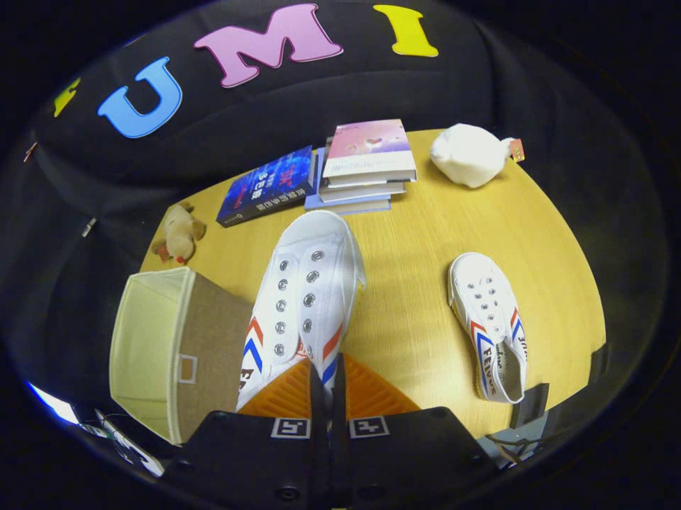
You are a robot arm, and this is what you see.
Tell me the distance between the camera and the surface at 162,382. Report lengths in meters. 0.265
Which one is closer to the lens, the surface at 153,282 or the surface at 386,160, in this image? surface at 153,282
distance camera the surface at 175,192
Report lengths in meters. 0.738
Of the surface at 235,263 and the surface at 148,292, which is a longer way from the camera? surface at 235,263
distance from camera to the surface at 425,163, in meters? 0.488
